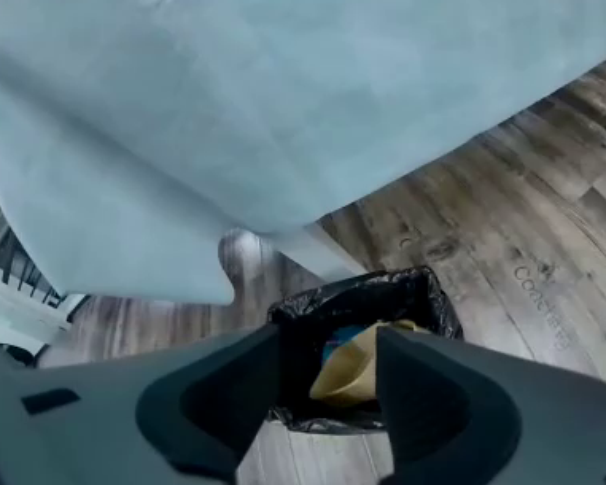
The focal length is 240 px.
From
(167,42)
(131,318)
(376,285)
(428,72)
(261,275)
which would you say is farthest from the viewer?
(131,318)

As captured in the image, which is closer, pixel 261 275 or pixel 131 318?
pixel 261 275

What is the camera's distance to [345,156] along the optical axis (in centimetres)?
20.4

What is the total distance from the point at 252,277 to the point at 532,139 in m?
1.046

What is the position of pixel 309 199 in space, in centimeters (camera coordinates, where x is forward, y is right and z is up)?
(24.2, 0.6, 4.3)

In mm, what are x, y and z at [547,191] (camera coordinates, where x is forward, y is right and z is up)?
(426, 615, 110)

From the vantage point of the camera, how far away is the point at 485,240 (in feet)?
1.628

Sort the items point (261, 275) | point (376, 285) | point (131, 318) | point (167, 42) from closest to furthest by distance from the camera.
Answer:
point (167, 42) < point (376, 285) < point (261, 275) < point (131, 318)

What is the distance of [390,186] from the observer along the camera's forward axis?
0.729 m

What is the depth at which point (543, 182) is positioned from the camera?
1.446 feet

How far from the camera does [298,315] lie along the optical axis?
1.245 ft

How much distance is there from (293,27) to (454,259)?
58.6cm

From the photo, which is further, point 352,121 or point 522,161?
point 522,161

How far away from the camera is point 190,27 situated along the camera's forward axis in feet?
0.340

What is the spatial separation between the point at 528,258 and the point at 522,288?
2.90 inches

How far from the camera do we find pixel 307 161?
7.94 inches

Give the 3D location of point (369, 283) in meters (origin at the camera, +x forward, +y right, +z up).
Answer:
(0.325, 0.091, -0.058)

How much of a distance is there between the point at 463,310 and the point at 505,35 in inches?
20.28

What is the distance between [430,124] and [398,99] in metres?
0.048

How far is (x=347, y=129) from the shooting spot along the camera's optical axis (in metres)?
0.182

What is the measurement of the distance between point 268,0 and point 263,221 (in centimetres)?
19.8

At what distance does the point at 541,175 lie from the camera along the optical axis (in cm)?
44.8

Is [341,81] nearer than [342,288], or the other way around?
[341,81]
